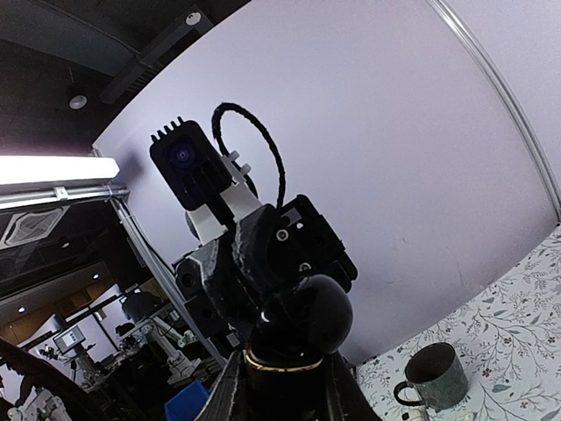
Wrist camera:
Checking: how far is pixel 61,333 from my camera right now? Measure in inches.
100.2
which one is more distant pixel 197,268 or pixel 144,378
pixel 144,378
Depth of pixel 133,146 from the viewer? Measure in inches.
30.0
Of pixel 306,231 and pixel 499,260, which lies nearer to the camera?
pixel 306,231
